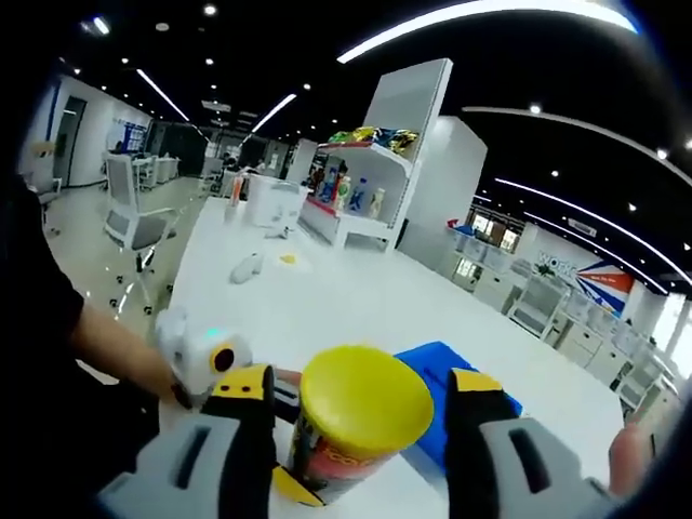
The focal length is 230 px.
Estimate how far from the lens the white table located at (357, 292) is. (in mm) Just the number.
702
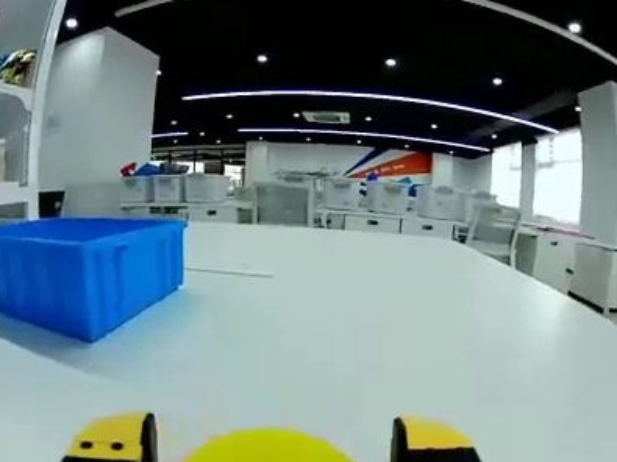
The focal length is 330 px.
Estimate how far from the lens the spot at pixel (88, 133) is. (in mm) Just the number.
2387
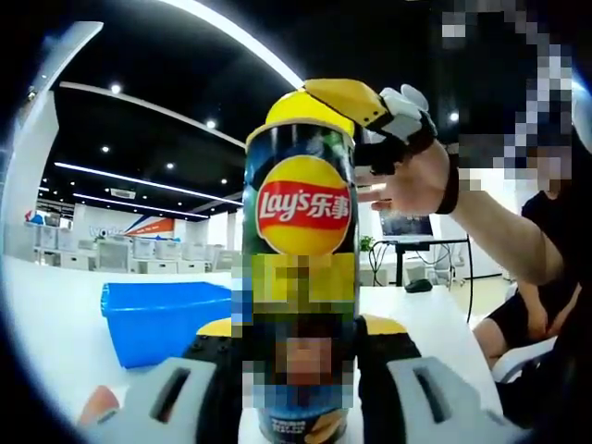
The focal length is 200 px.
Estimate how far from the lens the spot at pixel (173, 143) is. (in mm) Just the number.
2926
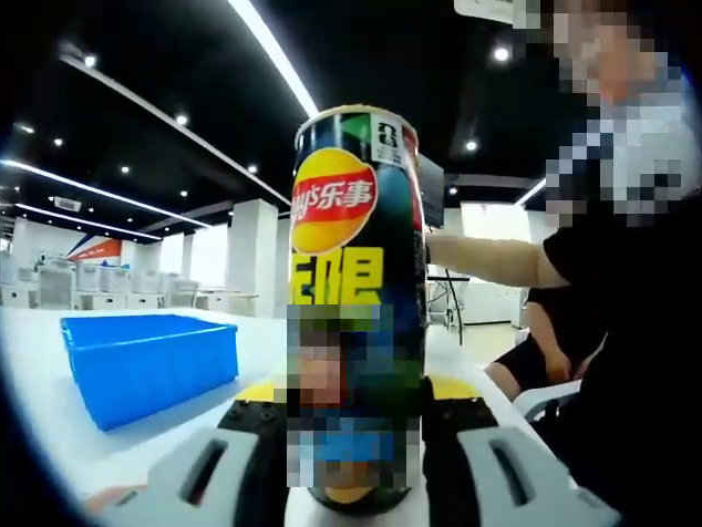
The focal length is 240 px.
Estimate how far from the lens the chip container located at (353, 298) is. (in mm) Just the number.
85
